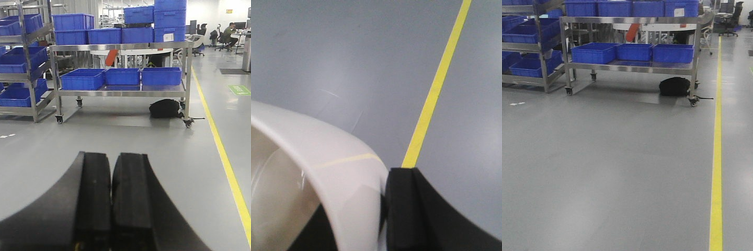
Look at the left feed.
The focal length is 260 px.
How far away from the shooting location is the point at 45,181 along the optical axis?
5.734ft

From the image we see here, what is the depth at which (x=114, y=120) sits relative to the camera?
110.66 inches

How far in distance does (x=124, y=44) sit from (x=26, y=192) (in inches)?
63.63

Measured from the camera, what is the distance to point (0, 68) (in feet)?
8.780

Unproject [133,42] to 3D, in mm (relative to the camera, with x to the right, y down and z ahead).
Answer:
(77, -828, 2569)

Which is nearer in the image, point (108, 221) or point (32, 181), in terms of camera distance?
point (108, 221)

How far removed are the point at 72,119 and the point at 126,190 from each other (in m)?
2.844

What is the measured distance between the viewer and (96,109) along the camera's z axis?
3176mm

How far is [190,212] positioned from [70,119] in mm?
1763

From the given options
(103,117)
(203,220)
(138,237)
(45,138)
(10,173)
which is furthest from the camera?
(103,117)

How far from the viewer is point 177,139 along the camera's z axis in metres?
2.377

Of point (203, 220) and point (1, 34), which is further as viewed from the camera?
point (1, 34)

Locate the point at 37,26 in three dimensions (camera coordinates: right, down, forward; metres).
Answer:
(-1.011, -1.141, 2.885)

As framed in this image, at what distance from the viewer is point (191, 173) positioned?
1.867m

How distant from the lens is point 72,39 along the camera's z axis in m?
2.536

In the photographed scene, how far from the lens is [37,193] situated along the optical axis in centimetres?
162.3

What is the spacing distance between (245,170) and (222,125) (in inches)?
33.57

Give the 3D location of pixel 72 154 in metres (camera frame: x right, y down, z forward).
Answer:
(-0.436, 0.238, 2.099)

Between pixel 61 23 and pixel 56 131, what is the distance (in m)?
1.076

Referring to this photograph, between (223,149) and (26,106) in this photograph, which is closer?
(223,149)

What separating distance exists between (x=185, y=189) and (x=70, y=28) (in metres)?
1.830

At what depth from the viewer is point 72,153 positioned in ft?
6.945

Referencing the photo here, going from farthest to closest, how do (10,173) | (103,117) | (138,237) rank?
(103,117) → (10,173) → (138,237)
